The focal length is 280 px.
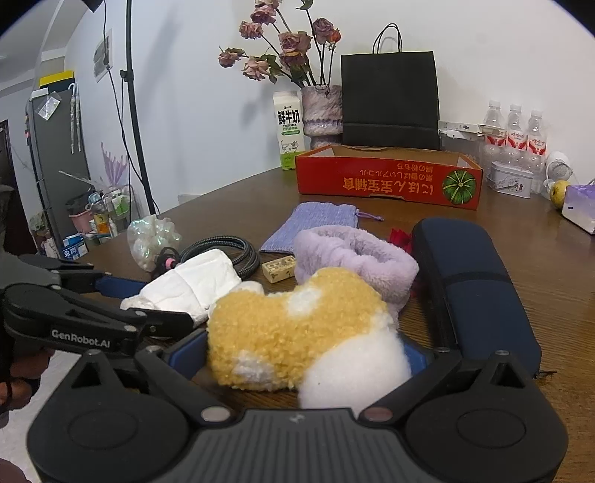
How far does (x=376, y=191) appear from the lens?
0.438 meters

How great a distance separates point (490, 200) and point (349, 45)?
59.7cm

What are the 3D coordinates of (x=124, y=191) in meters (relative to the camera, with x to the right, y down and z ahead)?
(-1.145, -0.506, 1.508)

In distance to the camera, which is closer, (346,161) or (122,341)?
(122,341)

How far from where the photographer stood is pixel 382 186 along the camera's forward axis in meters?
0.429

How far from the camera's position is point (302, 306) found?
0.117 m

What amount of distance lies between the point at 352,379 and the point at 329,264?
9.0 cm

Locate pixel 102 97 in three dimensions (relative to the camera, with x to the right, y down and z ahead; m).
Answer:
(-1.475, -1.287, 1.386)

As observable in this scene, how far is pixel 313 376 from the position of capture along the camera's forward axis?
100 mm

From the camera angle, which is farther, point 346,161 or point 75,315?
point 346,161

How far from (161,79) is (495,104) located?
1422mm

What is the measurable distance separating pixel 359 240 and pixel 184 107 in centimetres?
125.7

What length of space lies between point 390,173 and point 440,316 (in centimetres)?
32.4

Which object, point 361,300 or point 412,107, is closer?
point 361,300

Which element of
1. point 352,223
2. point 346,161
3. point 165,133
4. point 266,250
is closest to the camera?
point 266,250

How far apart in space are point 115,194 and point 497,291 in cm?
186.7

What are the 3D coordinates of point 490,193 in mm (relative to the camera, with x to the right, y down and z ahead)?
(422, -165, 484)

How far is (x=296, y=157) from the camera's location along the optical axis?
1.509 ft

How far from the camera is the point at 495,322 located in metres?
0.130

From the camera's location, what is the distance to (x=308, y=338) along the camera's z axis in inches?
4.26

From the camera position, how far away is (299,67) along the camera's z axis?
591 mm

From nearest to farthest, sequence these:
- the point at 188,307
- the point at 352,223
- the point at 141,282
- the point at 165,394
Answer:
the point at 165,394 → the point at 188,307 → the point at 141,282 → the point at 352,223

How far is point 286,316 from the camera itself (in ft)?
0.385
